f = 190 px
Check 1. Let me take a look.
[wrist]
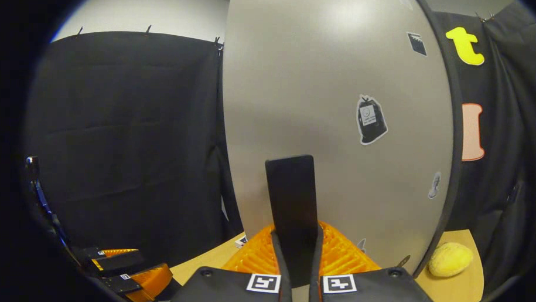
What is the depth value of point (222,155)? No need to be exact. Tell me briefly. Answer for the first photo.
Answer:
Depth: 113 centimetres.
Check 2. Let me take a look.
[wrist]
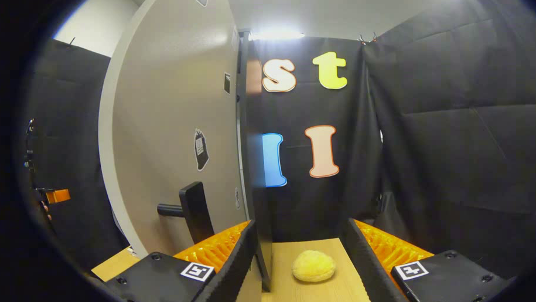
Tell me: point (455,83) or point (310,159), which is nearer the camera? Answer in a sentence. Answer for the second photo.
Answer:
The nearer one is point (455,83).
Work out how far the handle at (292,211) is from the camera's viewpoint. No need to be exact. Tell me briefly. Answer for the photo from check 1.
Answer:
Estimated at 12 centimetres.
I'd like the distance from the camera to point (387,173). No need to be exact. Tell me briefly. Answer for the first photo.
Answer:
Looks like 18 centimetres.
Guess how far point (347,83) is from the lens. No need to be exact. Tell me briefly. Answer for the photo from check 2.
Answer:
Depth: 93 centimetres.
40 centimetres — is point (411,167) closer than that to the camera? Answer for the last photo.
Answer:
no
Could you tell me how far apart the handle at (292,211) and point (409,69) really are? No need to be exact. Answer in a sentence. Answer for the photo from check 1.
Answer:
I get 24 centimetres.
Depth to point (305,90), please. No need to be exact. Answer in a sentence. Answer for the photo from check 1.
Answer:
It's 15 centimetres away.
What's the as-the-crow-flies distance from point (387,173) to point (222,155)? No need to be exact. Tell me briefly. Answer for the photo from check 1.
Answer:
About 104 centimetres.
